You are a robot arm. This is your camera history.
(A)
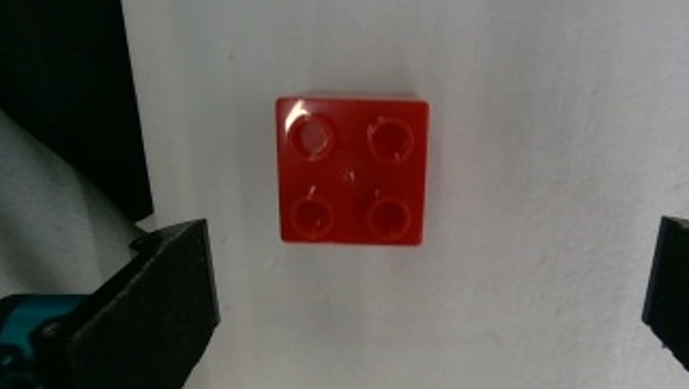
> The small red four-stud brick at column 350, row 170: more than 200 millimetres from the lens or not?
nope
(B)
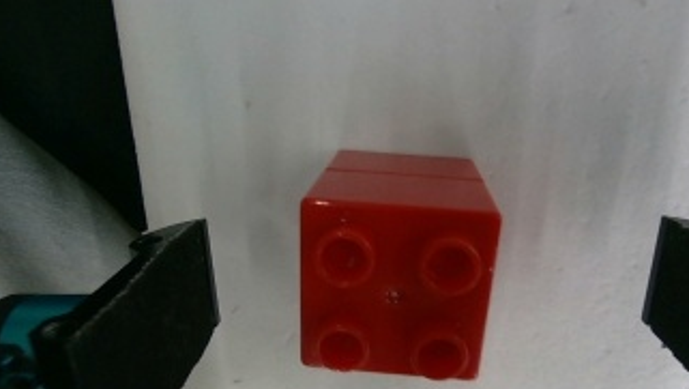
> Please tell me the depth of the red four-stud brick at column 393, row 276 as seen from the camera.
74 millimetres
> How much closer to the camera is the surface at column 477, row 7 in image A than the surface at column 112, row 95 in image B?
87 millimetres
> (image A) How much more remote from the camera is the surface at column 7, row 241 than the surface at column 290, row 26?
104 millimetres
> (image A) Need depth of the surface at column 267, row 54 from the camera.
133 millimetres
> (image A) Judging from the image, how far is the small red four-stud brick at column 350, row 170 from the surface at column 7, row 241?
214 millimetres
